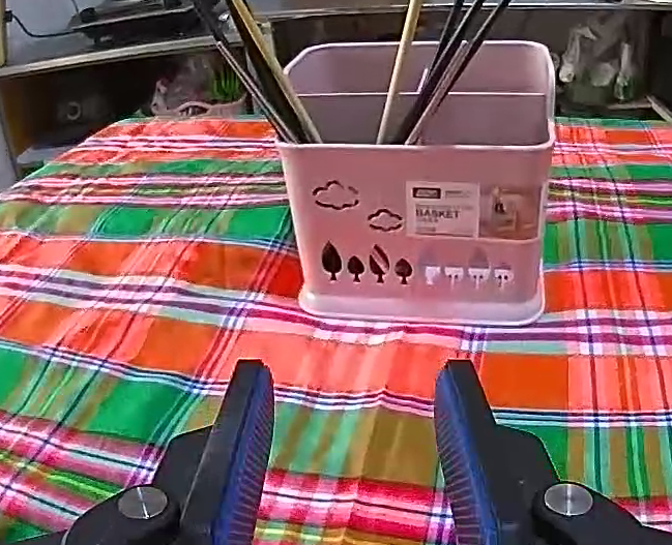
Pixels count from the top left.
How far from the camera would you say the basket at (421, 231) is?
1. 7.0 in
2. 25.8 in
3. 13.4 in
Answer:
3
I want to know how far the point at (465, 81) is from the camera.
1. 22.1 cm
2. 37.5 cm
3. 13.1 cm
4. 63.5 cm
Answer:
2
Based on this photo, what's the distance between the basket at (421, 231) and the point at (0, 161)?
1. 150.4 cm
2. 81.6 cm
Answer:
1
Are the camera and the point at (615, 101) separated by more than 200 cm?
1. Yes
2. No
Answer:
2
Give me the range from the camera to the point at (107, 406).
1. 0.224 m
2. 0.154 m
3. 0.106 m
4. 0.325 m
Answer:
4
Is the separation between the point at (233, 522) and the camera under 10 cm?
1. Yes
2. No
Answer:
1
